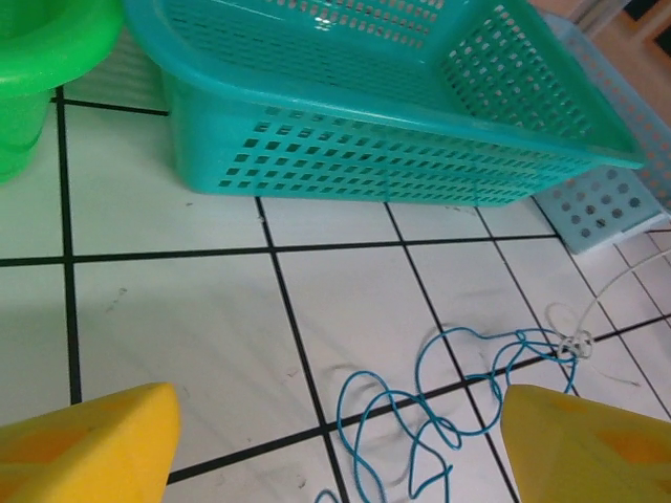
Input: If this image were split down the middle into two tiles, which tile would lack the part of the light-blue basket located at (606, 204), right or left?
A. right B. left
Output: B
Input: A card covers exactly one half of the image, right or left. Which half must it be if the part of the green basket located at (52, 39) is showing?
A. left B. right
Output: B
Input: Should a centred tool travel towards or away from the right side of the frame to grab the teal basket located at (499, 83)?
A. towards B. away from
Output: A
